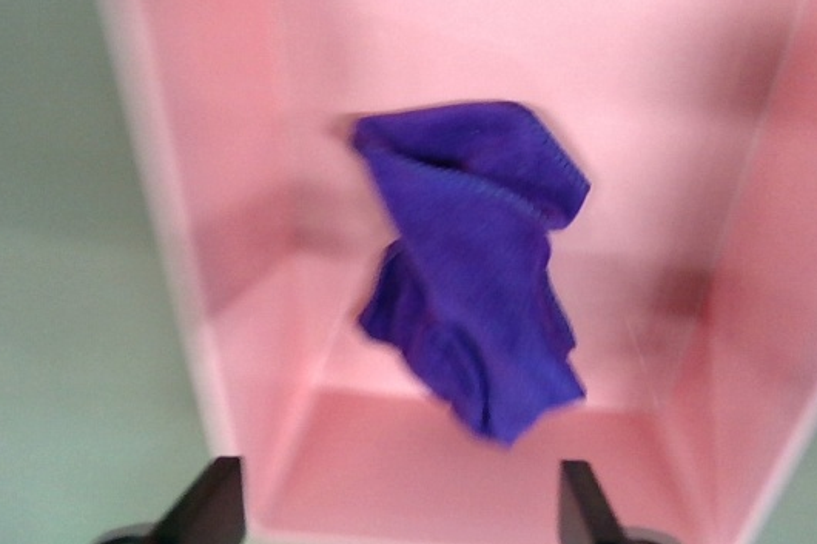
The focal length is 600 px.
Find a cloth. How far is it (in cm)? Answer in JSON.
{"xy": [475, 259], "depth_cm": 25.8}
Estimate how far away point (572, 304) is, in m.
0.328
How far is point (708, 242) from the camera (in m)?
0.304
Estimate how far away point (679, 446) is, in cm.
34.0
